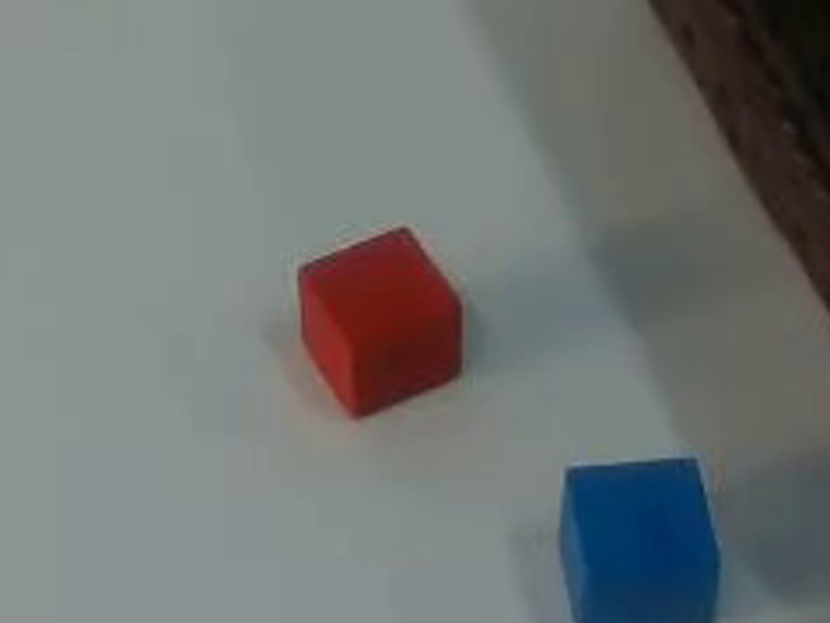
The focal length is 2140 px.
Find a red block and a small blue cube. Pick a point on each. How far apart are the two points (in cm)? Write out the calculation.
Red block: at (376, 306), depth ≈ 49.8 cm
Small blue cube: at (642, 561), depth ≈ 45.0 cm
Difference across the image ≈ 7.7 cm
Depth difference = 49.8 − 45.0 = 4.8 cm
Total distance = √(difference across the image² + depth difference²) = √(7.7² + 4.8²) = 9.1 cm
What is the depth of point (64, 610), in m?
0.479
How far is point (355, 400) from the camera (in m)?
0.506
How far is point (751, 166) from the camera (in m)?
0.532
